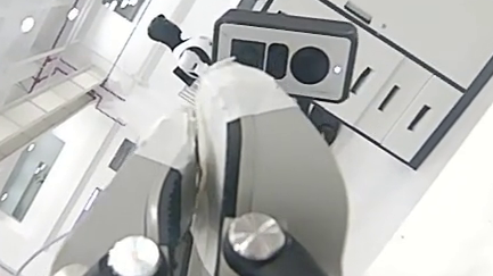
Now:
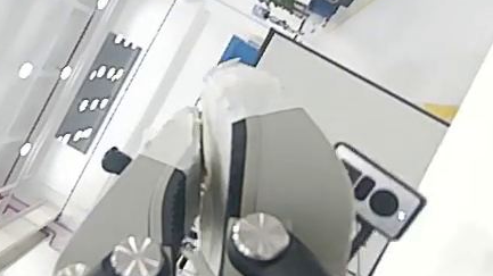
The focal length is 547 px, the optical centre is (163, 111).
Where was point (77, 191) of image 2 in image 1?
[124, 57]
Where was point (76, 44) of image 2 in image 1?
out of view
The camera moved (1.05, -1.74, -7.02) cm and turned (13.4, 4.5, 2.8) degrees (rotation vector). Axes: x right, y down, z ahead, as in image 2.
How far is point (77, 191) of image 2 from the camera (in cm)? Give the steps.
Same point in image 1: (124, 57)
Lens distortion: small
Without the rotation = (124, 57) rotated by (-13.4, -4.5, -2.8) degrees = (81, 189)
Shift in x = 81 − 77 = 4 px, too small to triangulate
Depth by eye ≈ 674.8 cm
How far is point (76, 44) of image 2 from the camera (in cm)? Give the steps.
Same point in image 1: out of view, so can't triangulate
Depth by eye ≈ 659.7 cm
